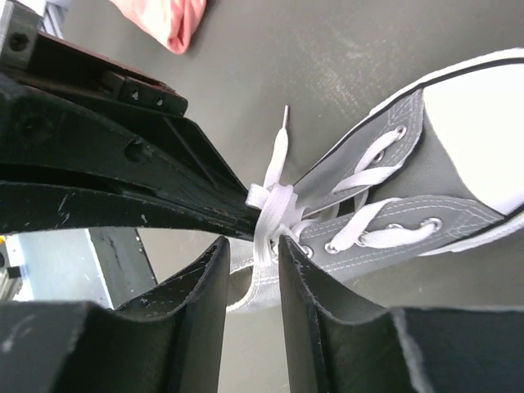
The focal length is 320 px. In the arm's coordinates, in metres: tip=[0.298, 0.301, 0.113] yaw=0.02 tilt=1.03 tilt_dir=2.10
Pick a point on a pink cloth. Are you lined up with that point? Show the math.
Pink cloth: pixel (172, 20)
Going straight down, the gripper lands at: (344, 225)
Gap right in the picture ≈ -0.162 m
Gap up in the picture ≈ 0.184 m
Picture right, in the arm's axes = (cos(yaw), sin(yaw)) = (cos(0.02), sin(0.02)) = (1.000, 0.020)
Picture up, in the arm's axes = (-sin(yaw), cos(yaw)) = (-0.020, 1.000)
Move = gap right × picture right + gap up × picture up = -0.162 × (1.000, 0.020) + 0.184 × (-0.020, 1.000) = (-0.166, 0.181) m
New position = tip + move = (0.298, 0.301) + (-0.166, 0.181) = (0.132, 0.482) m
Length of the move = √((-0.166)² + 0.181²) = 0.246 m
Lined up (within 0.02 m)? 0.246 ≥ 0.02, so no
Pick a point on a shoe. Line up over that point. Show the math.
Shoe: pixel (422, 179)
Going straight down, the gripper lands at: (344, 225)
Gap right in the picture ≈ 0.061 m
Gap up in the picture ≈ 0.030 m
Picture right, in the arm's axes = (cos(yaw), sin(yaw)) = (cos(0.02), sin(0.02)) = (1.000, 0.020)
Picture up, in the arm's axes = (-sin(yaw), cos(yaw)) = (-0.020, 1.000)
Move = gap right × picture right + gap up × picture up = 0.061 × (1.000, 0.020) + 0.030 × (-0.020, 1.000) = (0.060, 0.031) m
New position = tip + move = (0.298, 0.301) + (0.060, 0.031) = (0.358, 0.332) m
Length of the move = √(0.060² + 0.031²) = 0.068 m
Lined up before the move (within 0.02 m)? 0.068 ≥ 0.02, so no
